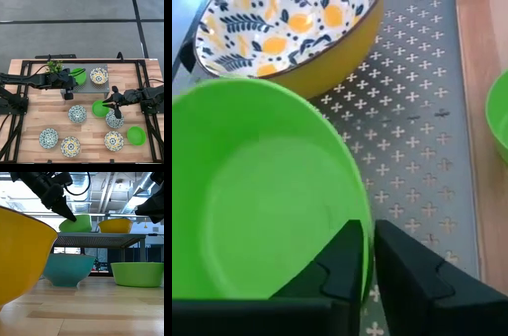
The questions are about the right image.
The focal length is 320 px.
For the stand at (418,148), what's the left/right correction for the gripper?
Right by 0.032 metres
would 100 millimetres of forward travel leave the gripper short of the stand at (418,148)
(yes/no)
No
